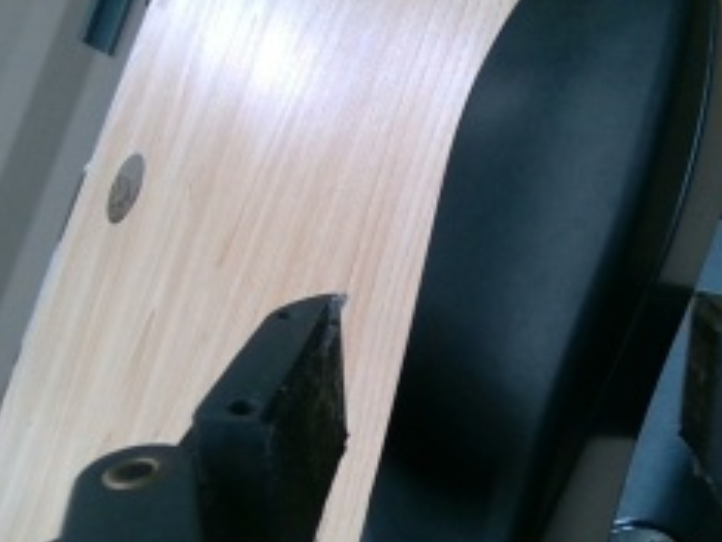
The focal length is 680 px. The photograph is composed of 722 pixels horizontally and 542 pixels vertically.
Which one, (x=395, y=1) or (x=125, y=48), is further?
(x=125, y=48)

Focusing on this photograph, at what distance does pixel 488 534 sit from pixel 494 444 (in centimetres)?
1.1

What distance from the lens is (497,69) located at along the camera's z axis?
84mm

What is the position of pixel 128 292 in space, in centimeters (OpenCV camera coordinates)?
(-13.6, 1.4, 41.9)

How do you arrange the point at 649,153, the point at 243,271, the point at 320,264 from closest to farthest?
the point at 649,153
the point at 320,264
the point at 243,271

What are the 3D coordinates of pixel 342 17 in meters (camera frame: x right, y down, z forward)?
(-0.007, -0.120, 0.329)

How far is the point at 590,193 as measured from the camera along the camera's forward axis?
79 mm

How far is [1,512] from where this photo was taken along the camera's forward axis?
471 mm

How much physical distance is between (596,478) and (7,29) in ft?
4.947

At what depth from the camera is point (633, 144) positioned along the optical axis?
0.077 meters

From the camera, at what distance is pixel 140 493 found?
6.5 centimetres

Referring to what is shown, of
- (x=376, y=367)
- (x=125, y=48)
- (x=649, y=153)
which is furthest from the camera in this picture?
(x=125, y=48)

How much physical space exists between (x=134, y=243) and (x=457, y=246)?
0.373 metres

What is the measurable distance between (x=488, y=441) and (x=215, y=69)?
1.235 ft

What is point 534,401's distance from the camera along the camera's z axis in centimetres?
7.9

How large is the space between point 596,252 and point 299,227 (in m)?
0.237

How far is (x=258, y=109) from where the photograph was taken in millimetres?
365

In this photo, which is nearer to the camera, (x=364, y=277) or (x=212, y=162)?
(x=364, y=277)

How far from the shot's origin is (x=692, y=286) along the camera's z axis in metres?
0.071

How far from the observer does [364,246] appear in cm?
26.9

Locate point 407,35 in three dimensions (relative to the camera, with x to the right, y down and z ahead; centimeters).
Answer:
(2.0, -9.9, 28.7)

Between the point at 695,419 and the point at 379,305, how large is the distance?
6.56 inches

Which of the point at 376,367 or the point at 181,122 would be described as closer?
the point at 376,367
